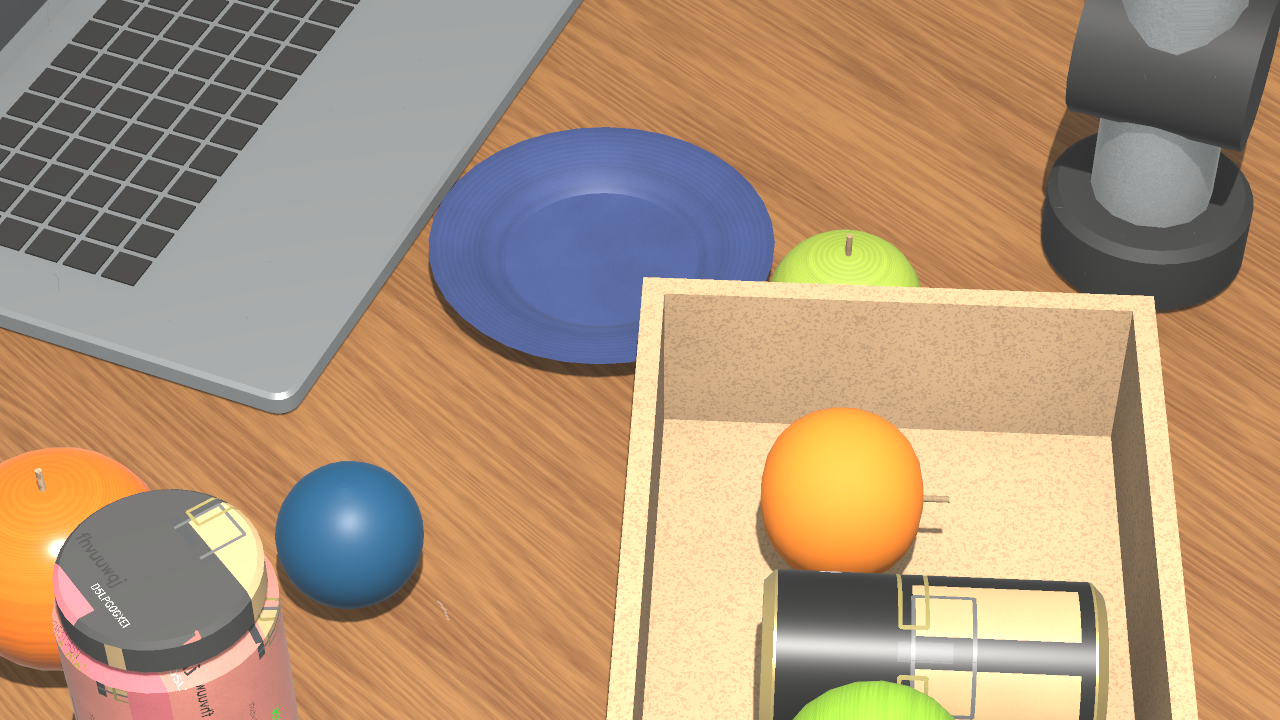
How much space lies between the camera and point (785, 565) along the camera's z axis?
106.6cm

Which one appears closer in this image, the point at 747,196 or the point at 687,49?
the point at 747,196

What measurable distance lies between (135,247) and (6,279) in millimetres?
56

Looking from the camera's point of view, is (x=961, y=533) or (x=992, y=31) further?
(x=992, y=31)

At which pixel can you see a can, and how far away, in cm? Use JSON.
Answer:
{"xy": [937, 642], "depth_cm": 95.8}

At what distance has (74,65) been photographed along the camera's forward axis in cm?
126.6

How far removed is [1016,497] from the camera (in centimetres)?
109.0

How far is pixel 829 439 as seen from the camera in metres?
1.022

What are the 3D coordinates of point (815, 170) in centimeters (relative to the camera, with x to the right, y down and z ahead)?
(7.9, -8.6, 123.2)

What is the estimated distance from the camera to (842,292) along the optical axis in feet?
3.509

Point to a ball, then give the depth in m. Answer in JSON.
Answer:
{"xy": [349, 535], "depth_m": 1.016}

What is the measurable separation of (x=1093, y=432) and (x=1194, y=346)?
7.4 centimetres

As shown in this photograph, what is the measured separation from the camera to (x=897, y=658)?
3.140 feet

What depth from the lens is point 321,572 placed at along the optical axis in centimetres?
102.0

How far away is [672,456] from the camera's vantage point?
3.630ft

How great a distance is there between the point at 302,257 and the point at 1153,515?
39.4 centimetres

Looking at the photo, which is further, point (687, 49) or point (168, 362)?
point (687, 49)

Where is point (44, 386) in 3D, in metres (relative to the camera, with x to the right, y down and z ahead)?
(-0.249, 0.011, 1.140)

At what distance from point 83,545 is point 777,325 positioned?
1.030 ft
